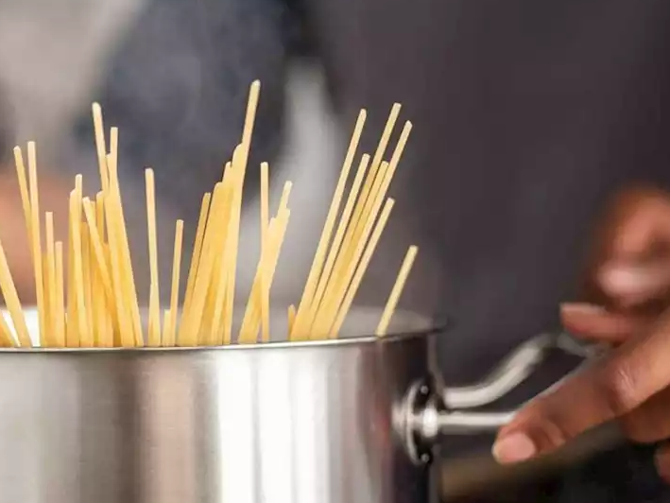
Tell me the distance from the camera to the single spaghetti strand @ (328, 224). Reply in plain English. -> Close to 67.8 centimeters.
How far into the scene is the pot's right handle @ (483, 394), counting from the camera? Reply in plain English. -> Somewhere near 72.2 centimeters.
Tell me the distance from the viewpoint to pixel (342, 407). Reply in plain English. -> I'd say 64.1 centimeters.
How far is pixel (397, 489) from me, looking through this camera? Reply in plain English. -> 66.3 centimeters.
